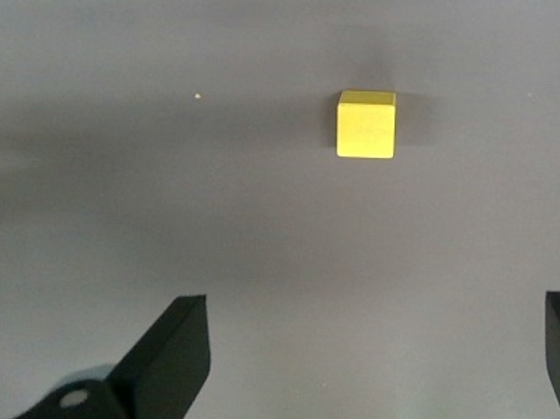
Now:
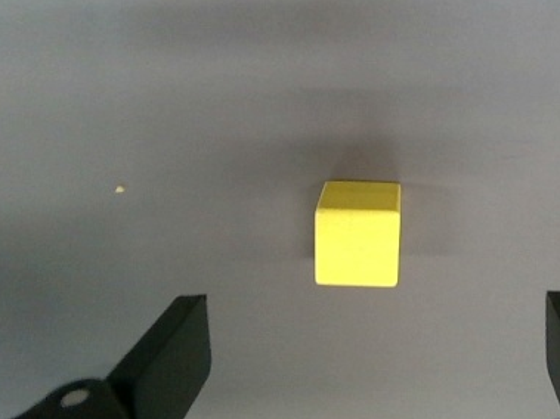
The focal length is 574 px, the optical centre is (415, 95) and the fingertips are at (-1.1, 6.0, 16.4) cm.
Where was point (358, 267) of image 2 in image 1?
[365, 144]
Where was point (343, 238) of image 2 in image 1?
[355, 123]
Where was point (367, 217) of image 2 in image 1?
[372, 108]
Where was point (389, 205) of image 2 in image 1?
[388, 102]
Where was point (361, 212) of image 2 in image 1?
[368, 105]
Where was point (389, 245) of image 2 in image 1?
[387, 128]
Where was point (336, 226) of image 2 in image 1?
[350, 114]
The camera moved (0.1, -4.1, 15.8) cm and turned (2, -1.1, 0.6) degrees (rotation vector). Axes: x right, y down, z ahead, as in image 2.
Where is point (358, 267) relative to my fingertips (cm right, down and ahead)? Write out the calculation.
Same point in image 1: (365, 144)
Lens distortion: small
Without the rotation = (365, 144) rotated by (-2, 1.1, -0.6) degrees = (377, 165)
Shift in y = 165 - 267 = -102 px
Pixels from centre = 165 - 95 = 70 px
Depth = (focal length × move down - pixels from centre × move ahead) / shift = (574 × (-4.1) - 70 × 15.8) / (-102) = (-2353.4 - 1106) / (-102) = -3459.4 / (-102) = 33.9 cm
Right of the camera = (x - centre x) × depth / focal length = (358 - 415) × 33.9 / 574 = -3.4 cm
Down from the camera = (y - centre y) × depth / focal length = (267 - 95) × 33.9 / 574 = 10.2 cm
Offset = (right, down, depth) - fingertips = (-3.4, 10.2, 33.9) - (-1.1, 6.0, 16.4) = (-2.3, 4.2, 17.5) cm
Between the fingers? no
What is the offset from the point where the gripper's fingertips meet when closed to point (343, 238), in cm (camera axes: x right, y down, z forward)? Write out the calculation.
Same point in image 1: (355, 123)
Lens distortion: small
Without the rotation = (355, 123) rotated by (-2, 1.1, -0.6) degrees = (366, 144)
Shift in y = 144 - 238 = -94 px
Pixels from centre = 144 - 95 = 49 px
Depth = (focal length × move down - pixels from centre × move ahead) / shift = (574 × (-4.1) - 49 × 15.8) / (-94) = (-2353.4 - 774.2) / (-94) = -3127.6 / (-94) = 33.3 cm
Right of the camera = (x - centre x) × depth / focal length = (343 - 415) × 33.3 / 574 = -4.2 cm
Down from the camera = (y - centre y) × depth / focal length = (238 - 95) × 33.3 / 574 = 8.3 cm
Offset = (right, down, depth) - fingertips = (-4.2, 8.3, 33.3) - (-1.1, 6.0, 16.4) = (-3.1, 2.3, 16.9) cm
Between the fingers? no
